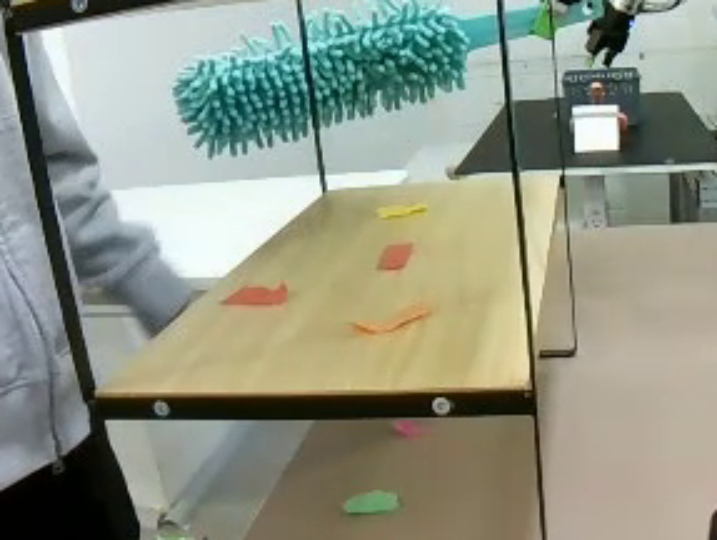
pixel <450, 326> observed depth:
16.9 inches
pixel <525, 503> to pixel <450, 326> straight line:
7.4 inches
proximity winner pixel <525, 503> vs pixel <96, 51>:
pixel <525, 503>
